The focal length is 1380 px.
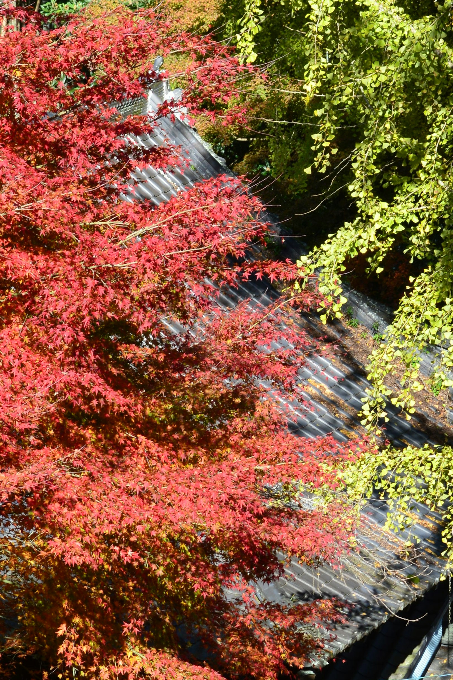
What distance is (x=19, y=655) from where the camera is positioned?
6774 mm

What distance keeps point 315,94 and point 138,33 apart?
4506 mm

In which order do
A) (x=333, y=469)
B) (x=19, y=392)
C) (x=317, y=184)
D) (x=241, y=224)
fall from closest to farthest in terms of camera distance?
(x=19, y=392) < (x=241, y=224) < (x=333, y=469) < (x=317, y=184)

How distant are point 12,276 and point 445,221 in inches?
224

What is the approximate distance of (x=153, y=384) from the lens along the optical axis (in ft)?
22.7

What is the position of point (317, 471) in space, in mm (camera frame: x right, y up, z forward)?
(489, -706, 7374)

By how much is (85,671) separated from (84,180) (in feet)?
7.57

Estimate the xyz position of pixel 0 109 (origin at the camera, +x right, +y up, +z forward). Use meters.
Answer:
(-1.02, 1.03, 6.42)

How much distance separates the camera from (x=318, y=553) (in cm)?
733

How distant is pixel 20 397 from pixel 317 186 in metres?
15.2

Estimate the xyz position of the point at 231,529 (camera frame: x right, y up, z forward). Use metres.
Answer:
(0.02, -0.89, 6.41)

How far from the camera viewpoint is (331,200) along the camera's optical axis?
20117 millimetres

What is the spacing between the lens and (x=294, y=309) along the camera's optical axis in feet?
43.9

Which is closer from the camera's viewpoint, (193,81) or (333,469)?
(193,81)

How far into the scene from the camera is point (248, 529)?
662 centimetres

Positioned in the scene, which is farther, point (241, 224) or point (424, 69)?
point (424, 69)

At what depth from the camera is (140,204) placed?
6.98 meters

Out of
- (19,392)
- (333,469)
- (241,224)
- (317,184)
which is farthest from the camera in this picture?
(317,184)

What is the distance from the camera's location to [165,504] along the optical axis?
5.90 meters

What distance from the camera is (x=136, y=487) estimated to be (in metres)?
5.78

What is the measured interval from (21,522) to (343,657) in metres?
5.75

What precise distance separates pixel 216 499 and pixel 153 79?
7.12ft

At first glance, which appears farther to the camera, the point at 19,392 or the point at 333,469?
the point at 333,469
